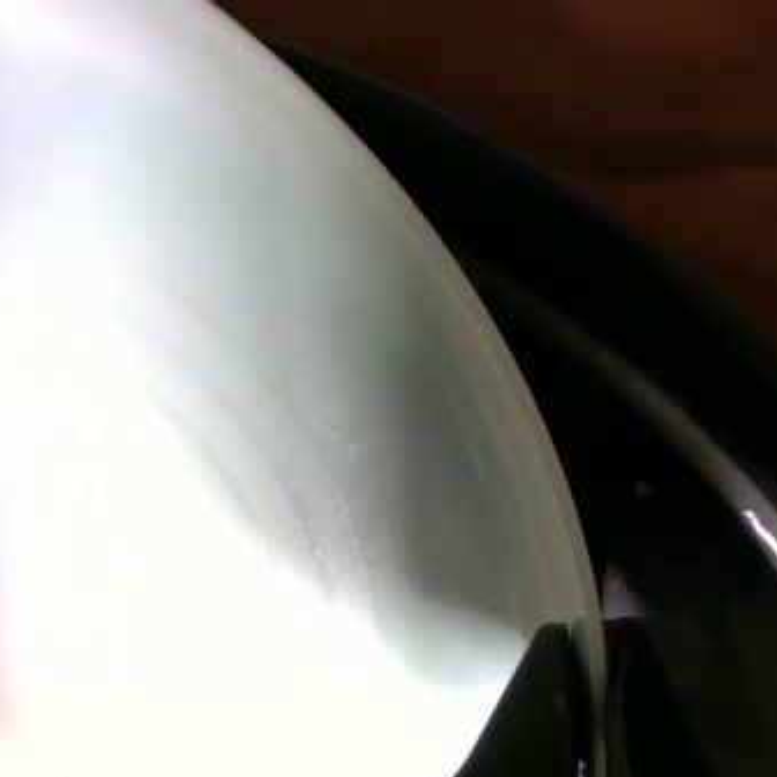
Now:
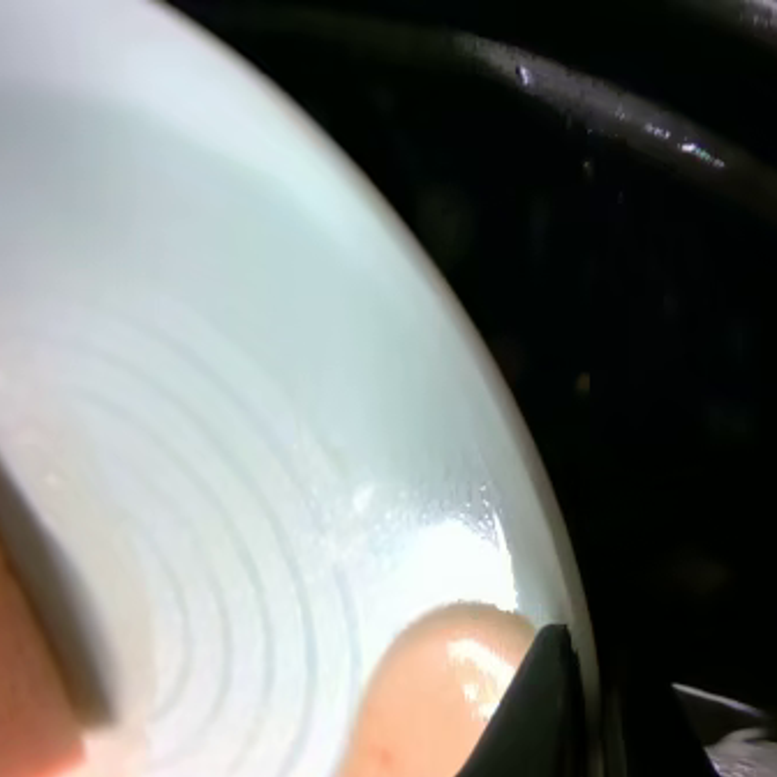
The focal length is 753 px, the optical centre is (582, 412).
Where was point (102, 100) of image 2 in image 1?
out of view
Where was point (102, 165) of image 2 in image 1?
out of view
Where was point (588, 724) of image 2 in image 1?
on the gripper
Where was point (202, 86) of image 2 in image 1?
out of view
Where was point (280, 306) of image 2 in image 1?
out of view
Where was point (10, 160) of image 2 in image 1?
out of view
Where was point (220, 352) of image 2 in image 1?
out of view
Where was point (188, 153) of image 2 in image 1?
out of view
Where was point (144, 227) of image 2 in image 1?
out of view
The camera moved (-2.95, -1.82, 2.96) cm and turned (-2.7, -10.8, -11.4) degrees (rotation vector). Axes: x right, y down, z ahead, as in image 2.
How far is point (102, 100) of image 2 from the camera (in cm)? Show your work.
Match in image 1: out of view, so can't triangulate
Depth ~ 9.7 cm
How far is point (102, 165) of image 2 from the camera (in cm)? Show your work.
Match in image 1: out of view, so can't triangulate
Depth ~ 10.0 cm
